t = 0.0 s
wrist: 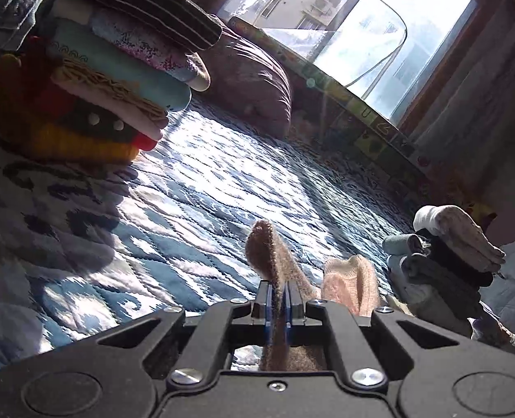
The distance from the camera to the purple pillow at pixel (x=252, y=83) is 1.11m.
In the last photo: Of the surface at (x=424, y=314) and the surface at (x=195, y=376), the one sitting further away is the surface at (x=424, y=314).
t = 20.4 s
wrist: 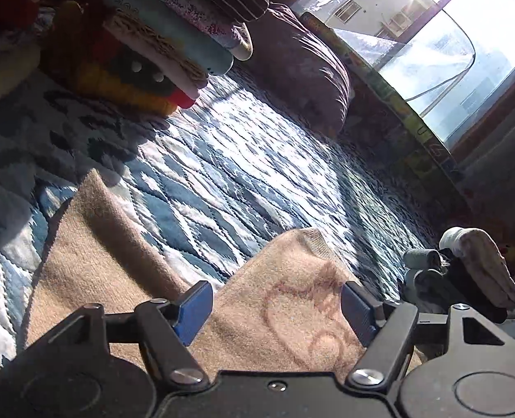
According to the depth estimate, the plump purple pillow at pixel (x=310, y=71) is 1.09m from the camera.
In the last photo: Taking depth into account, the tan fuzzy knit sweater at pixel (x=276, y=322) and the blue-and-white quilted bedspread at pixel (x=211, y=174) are 0.20m apart.
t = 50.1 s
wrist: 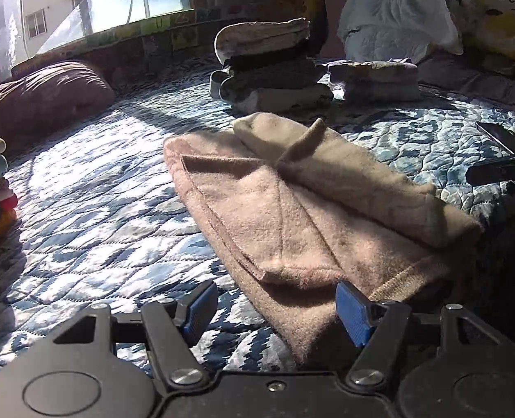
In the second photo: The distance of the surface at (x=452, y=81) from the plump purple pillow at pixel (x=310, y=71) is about 0.96m.
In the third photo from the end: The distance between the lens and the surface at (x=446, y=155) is 1.66m.
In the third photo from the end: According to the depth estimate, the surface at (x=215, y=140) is 0.70m from the camera.
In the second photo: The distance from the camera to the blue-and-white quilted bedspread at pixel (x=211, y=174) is 0.36m.
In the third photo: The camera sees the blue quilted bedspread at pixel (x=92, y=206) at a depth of 0.40m.
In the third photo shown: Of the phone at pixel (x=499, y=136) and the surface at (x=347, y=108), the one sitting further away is the surface at (x=347, y=108).
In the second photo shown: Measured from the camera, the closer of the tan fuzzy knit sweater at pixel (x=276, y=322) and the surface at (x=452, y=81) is the tan fuzzy knit sweater at pixel (x=276, y=322).
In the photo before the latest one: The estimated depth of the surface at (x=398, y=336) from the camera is 0.07m.
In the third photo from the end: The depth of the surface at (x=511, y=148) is 1.57m.
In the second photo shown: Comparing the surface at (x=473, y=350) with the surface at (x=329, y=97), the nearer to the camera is the surface at (x=473, y=350).
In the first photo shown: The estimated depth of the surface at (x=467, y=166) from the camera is 1.68m.
